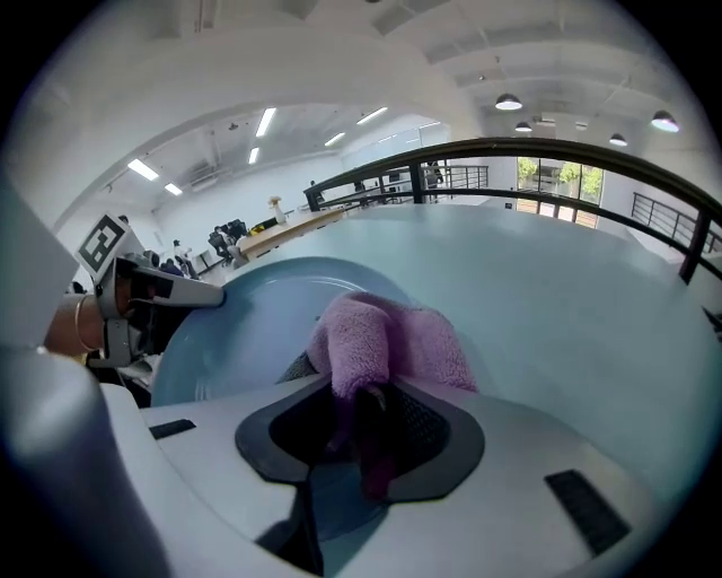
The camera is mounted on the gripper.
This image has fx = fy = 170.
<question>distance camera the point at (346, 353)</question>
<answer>about 0.087 m</answer>
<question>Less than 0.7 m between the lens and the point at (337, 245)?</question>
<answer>yes</answer>
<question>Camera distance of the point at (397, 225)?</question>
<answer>about 0.495 m</answer>
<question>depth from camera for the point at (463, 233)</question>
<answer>about 0.349 m</answer>
